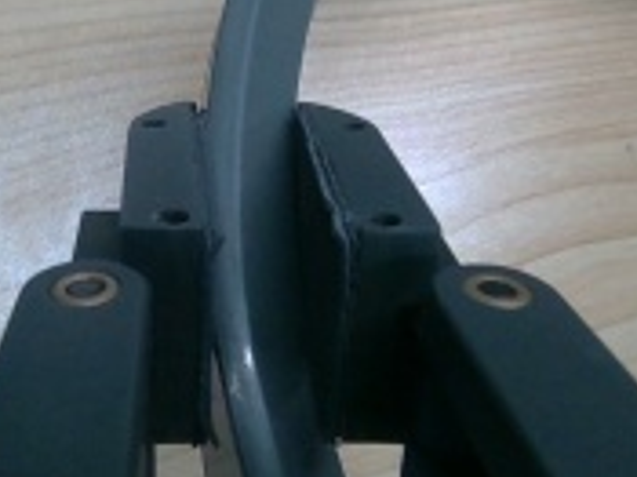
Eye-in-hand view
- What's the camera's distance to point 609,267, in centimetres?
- around 19.9 centimetres
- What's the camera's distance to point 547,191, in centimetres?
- around 19.9 centimetres
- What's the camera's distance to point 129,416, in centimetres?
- around 6.0 centimetres
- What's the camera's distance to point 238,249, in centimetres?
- around 9.5 centimetres
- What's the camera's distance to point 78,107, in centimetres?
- around 16.1 centimetres
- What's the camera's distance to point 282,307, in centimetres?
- around 9.5 centimetres
